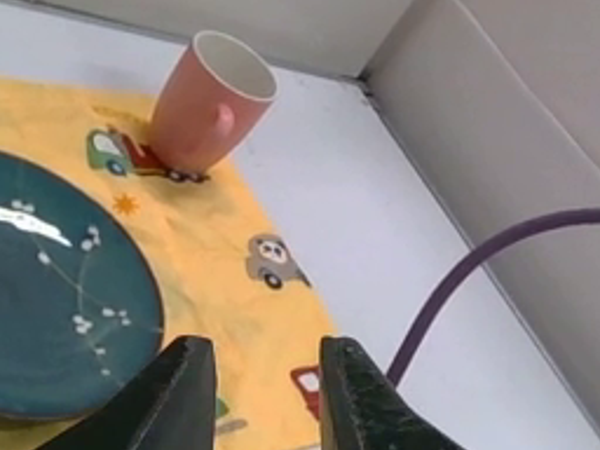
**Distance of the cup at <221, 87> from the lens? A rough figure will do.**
Approximately 28 in

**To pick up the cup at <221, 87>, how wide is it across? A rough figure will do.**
Approximately 3 in

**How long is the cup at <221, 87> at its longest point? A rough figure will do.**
Approximately 5 in

